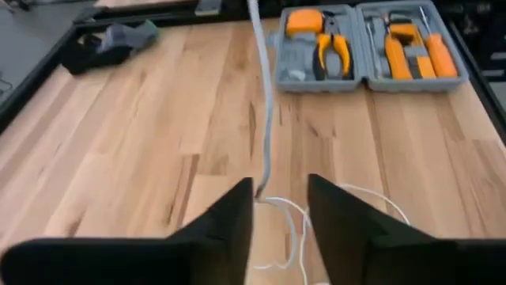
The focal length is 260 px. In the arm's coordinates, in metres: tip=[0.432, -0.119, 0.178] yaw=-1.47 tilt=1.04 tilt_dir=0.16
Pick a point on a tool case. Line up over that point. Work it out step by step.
Tool case: at (296, 76)
Going straight down, the gripper lands at: (284, 280)
Gap right in the picture ≈ 0.037 m
Gap up in the picture ≈ 0.271 m
Picture right, in the arm's axes = (cos(yaw), sin(yaw)) = (cos(-1.47), sin(-1.47)) = (0.101, -0.995)
Picture up, in the arm's axes = (-sin(yaw), cos(yaw)) = (0.995, 0.101)
Move = gap right × picture right + gap up × picture up = 0.037 × (0.101, -0.995) + 0.271 × (0.995, 0.101) = (0.273, -0.009) m
New position = tip + move = (0.432, -0.119) + (0.273, -0.009) = (0.705, -0.128) m
Distance to move = √(0.273² + (-0.009)²) = 0.273 m
Lined up to begin with (within 0.02 m)? 0.273 ≥ 0.02, so no
